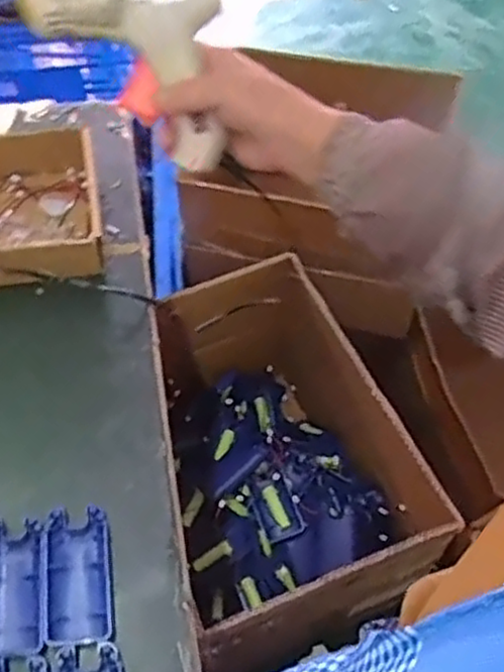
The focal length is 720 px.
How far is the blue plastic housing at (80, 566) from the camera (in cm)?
51.6
